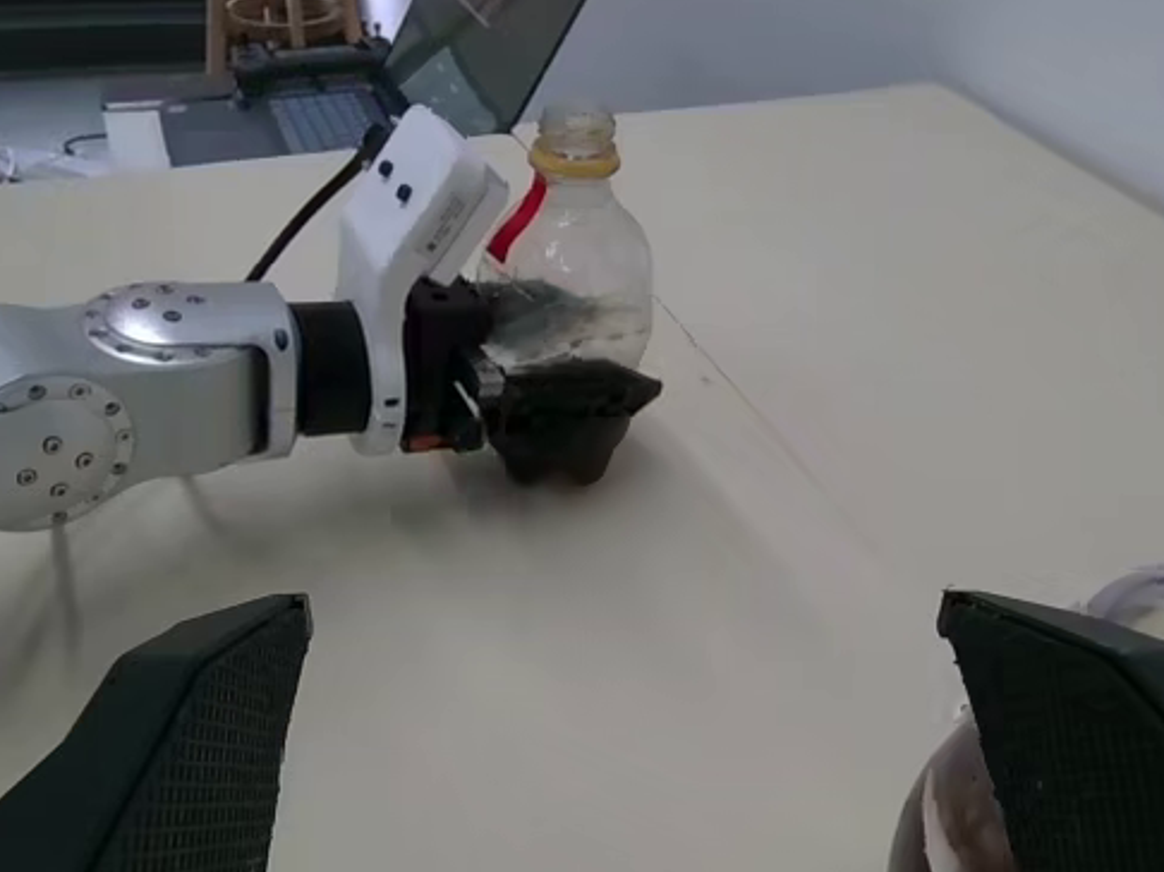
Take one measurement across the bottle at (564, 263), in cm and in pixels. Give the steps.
True size ~ 9.2 cm
Endpoints: (558, 107), (569, 358)
Size in the image = sqrt((569 - 558)**2 + (358 - 107)**2) = 251 px
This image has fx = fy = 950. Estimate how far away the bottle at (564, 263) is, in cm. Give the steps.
Distance = focal length * true size / size in the image = 950 * 9.2 / 251 = 34.8 cm
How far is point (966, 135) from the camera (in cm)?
72.1
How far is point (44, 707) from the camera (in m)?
0.315
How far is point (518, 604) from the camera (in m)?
0.357
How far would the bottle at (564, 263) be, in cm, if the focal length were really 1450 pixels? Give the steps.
Distance = focal length * true size / size in the image = 1450 * 9.2 / 251 = 53.1 cm
